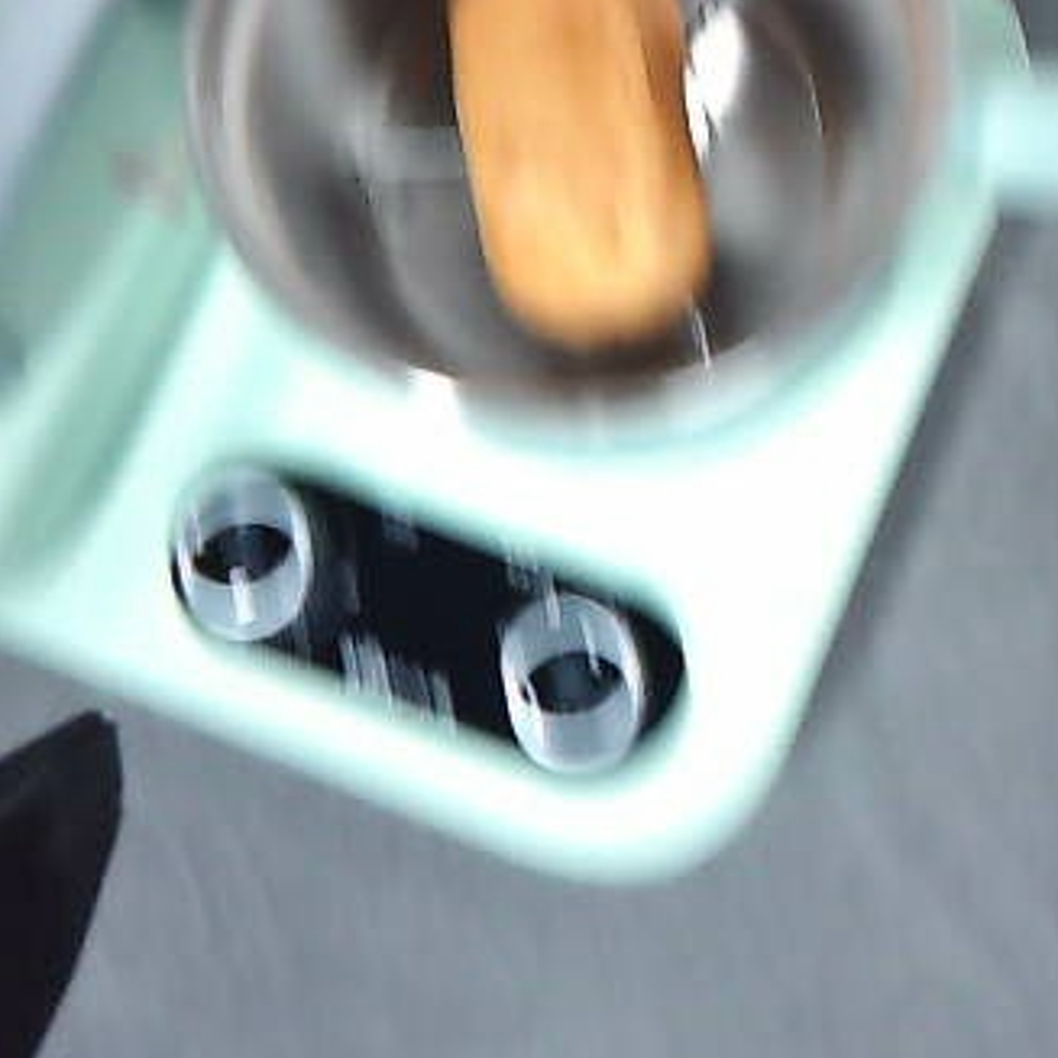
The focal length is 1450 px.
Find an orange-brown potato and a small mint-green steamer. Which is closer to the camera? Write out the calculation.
Orange-brown potato: pixel (577, 118), depth ≈ 29.0 cm
Small mint-green steamer: pixel (713, 558), depth ≈ 35.9 cm
Comparison: 29.0 < 35.9
Closer to the camera: orange-brown potato
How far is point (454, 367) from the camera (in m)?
0.292
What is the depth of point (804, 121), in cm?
32.1
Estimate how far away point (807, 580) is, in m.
0.357
